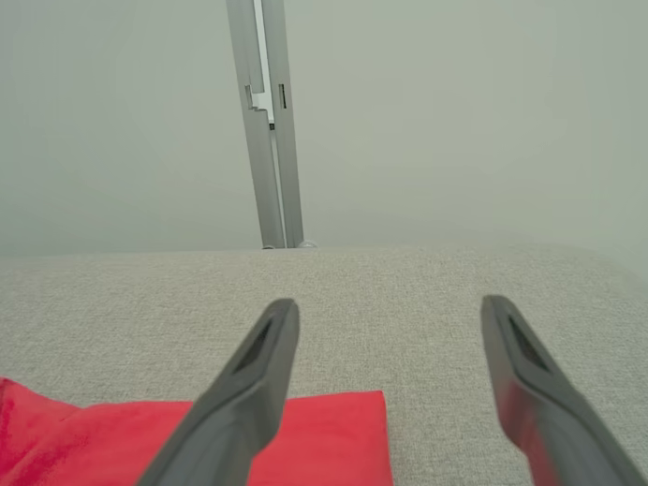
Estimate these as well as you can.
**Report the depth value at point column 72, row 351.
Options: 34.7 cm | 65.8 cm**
34.7 cm

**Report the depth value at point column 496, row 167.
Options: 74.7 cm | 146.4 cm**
74.7 cm

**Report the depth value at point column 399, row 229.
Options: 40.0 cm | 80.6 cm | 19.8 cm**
80.6 cm

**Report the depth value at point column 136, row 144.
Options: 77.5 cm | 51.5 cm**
77.5 cm

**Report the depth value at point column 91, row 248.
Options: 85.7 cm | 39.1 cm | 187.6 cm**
85.7 cm

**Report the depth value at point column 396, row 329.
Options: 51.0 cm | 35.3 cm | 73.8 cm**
35.3 cm

